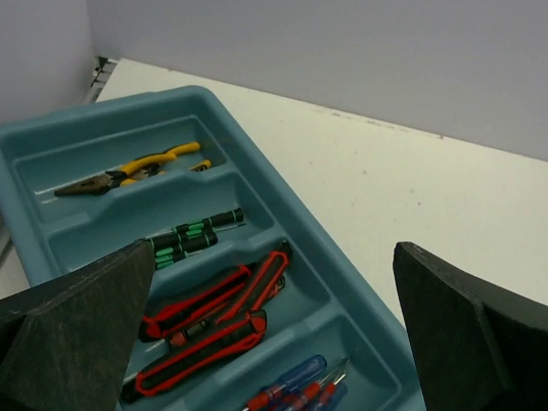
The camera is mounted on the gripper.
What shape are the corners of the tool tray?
Rounded
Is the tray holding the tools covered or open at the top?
The tray is open at the top.
Tell me the distance from the viewpoint to the pliers at (133, 166). [mm]
554 millimetres
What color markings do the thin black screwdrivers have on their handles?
Green markings
What distance is the spot at pixel (518, 192) from the camera at (mm)?
762 millimetres
